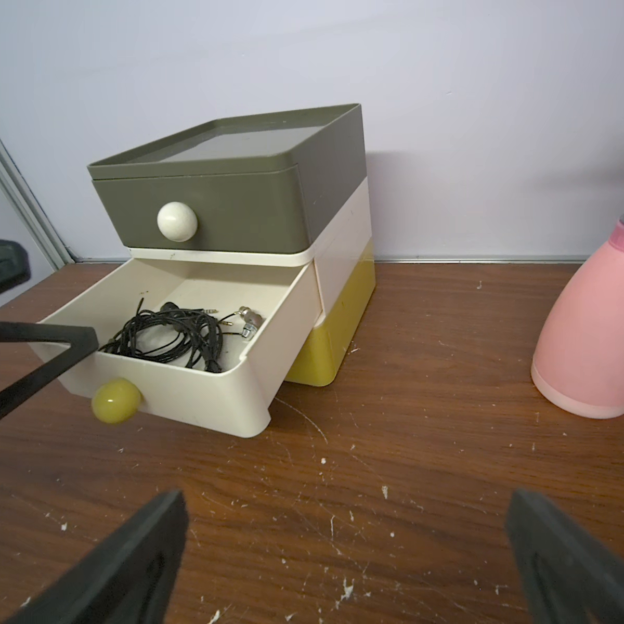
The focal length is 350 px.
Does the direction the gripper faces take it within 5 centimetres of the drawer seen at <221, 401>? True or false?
false
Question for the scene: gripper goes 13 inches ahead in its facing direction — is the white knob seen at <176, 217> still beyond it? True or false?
false
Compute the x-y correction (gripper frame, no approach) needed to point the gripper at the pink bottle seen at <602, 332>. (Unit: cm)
right by 20.0 centimetres, then down by 4.1 centimetres
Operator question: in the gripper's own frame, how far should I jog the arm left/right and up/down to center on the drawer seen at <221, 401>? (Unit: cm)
left by 7.5 centimetres, then down by 6.2 centimetres
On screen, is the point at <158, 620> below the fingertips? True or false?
true
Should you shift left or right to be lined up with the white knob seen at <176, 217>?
left
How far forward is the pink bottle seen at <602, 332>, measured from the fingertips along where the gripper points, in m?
0.169 metres
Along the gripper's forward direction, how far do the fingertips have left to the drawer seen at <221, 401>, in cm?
11.7 centimetres
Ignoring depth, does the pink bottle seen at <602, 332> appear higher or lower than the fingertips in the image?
higher
